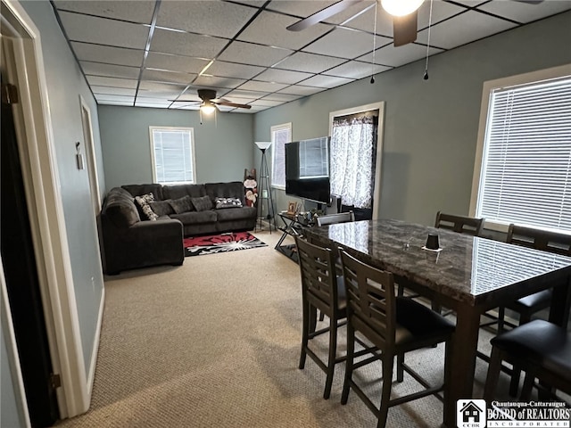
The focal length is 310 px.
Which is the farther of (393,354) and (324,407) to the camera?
(324,407)

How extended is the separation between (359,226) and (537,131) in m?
1.57

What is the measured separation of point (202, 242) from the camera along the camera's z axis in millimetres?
5375

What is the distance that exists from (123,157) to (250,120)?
2822 millimetres

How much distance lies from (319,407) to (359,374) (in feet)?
1.39

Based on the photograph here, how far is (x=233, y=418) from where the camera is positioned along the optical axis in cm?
172

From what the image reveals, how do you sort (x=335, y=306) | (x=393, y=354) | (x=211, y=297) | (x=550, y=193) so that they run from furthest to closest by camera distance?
(x=211, y=297), (x=550, y=193), (x=335, y=306), (x=393, y=354)

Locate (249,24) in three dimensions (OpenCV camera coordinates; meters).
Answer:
(-0.28, -1.47, 2.36)

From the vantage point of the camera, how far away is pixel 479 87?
2.70 metres

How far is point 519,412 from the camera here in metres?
1.69

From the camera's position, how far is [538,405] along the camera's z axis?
166 cm

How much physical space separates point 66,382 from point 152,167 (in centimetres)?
524

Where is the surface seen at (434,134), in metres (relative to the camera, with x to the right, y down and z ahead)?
(1.52, -0.82, 3.13)

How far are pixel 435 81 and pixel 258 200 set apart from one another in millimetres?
4525

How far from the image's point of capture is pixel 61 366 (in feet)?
5.57

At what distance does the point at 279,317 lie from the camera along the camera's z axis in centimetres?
283

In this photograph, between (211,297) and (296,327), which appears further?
(211,297)

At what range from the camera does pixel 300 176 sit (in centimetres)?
471

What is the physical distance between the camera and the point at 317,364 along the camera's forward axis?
206cm

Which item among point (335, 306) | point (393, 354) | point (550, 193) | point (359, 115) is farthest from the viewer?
point (359, 115)

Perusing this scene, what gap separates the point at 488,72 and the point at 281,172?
404 cm

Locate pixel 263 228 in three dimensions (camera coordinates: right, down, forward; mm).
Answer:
(-463, 312, 6473)

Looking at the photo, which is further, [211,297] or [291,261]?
[291,261]
